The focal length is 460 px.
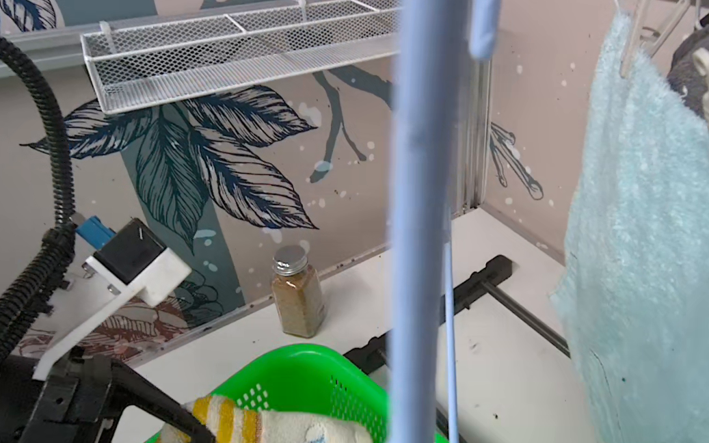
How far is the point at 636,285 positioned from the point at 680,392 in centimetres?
8.5

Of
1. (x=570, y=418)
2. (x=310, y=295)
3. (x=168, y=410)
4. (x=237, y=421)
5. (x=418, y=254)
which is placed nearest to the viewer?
(x=418, y=254)

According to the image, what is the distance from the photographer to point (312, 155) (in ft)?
2.377

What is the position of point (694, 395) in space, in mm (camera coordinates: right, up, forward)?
(174, -83, 213)

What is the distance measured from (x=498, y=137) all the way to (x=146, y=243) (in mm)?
652

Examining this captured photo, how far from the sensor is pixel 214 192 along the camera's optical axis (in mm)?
680

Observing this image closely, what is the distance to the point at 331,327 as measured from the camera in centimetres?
65.8

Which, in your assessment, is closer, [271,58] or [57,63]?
[57,63]

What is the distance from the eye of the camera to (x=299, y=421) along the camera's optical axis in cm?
35.2

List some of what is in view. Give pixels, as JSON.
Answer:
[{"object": "hanger", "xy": [418, 169]}]

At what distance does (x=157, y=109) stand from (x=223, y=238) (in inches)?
7.68

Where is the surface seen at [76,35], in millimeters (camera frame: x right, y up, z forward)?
(-269, 172, 500)

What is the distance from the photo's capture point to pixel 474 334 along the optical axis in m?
0.611

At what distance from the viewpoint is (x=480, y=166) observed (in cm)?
86.5

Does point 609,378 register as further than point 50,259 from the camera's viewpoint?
Yes

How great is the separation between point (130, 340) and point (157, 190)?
0.716 ft

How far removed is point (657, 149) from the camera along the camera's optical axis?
252mm

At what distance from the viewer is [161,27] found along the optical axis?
0.525 meters
